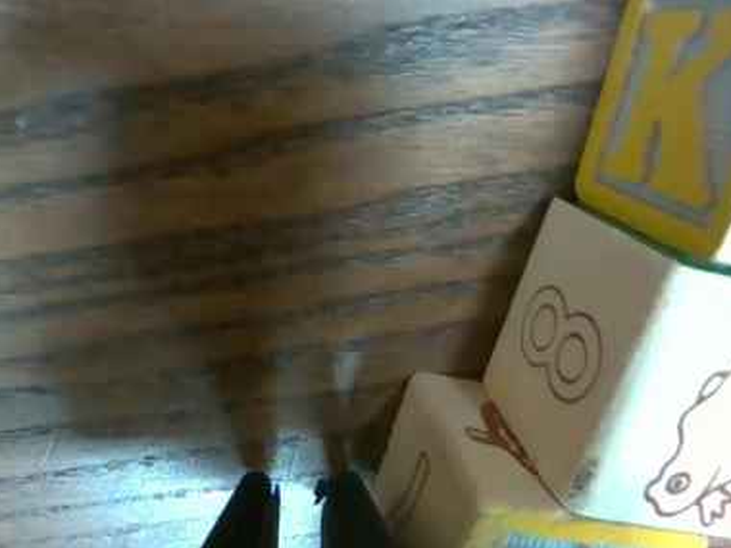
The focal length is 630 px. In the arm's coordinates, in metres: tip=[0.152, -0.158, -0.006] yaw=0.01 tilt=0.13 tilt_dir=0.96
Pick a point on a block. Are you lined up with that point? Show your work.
Block: pixel (691, 377)
Going straight down, the gripper lands at: (285, 480)
Gap right in the image ≈ 0.038 m
Gap up in the image ≈ 0.035 m
Image right, in the arm's axes = (cos(yaw), sin(yaw)) = (cos(0.01), sin(0.01)) = (1.000, 0.010)
Image up, in the arm's axes = (-sin(yaw), cos(yaw)) = (-0.010, 1.000)
Move = gap right · image right + gap up · image up = 0.038 · (1.000, 0.010) + 0.035 · (-0.010, 1.000) = (0.038, 0.035) m
New position = tip + move = (0.152, -0.158) + (0.038, 0.035) = (0.190, -0.123) m
Distance to move = √(0.038² + 0.035²) = 0.052 m
Lined up (within 0.02 m)? 0.052 ≥ 0.02, so no
